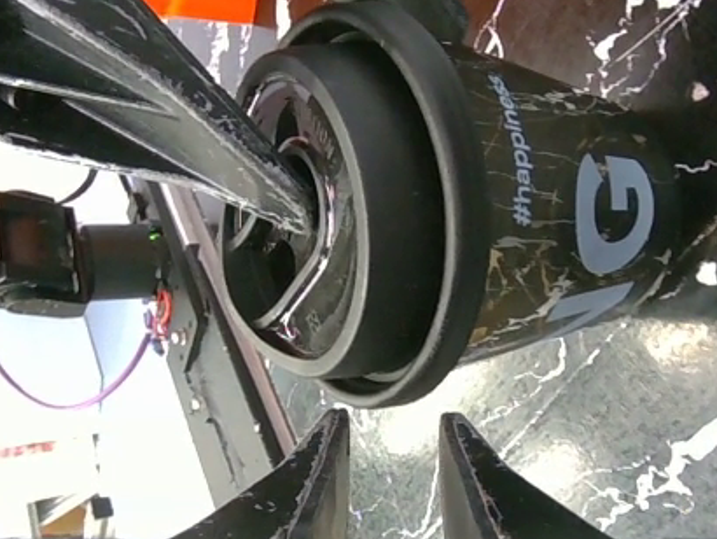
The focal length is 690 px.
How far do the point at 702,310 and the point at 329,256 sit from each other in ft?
0.358

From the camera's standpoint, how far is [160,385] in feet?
2.142

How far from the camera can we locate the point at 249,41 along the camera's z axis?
1.438ft

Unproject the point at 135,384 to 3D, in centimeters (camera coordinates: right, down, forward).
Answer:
(-23.7, 12.3, 73.7)

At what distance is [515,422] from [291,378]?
0.192 m

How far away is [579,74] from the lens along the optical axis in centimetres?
21.8

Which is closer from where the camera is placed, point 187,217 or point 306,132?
point 306,132

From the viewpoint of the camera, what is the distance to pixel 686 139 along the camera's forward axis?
187 millimetres

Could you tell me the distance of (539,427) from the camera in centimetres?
23.6

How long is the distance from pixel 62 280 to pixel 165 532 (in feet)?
0.982

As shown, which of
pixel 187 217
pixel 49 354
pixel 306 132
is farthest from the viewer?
pixel 49 354

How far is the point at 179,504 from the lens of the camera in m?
0.626

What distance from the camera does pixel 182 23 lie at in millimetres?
538

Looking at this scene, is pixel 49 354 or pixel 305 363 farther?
pixel 49 354

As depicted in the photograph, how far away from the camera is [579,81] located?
218mm

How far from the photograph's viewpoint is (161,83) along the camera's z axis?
13.1 centimetres

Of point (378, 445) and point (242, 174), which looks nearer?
point (242, 174)

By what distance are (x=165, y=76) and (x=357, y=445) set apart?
251 mm

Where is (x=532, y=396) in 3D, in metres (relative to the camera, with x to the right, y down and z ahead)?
(0.062, 0.045, 0.239)

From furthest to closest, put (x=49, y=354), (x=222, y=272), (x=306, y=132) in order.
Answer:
(x=49, y=354)
(x=222, y=272)
(x=306, y=132)

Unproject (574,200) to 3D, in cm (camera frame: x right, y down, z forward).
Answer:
(4.8, -1.5, 15.0)

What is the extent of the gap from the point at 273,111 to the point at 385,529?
0.240 m

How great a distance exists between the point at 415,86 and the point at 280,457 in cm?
35.6
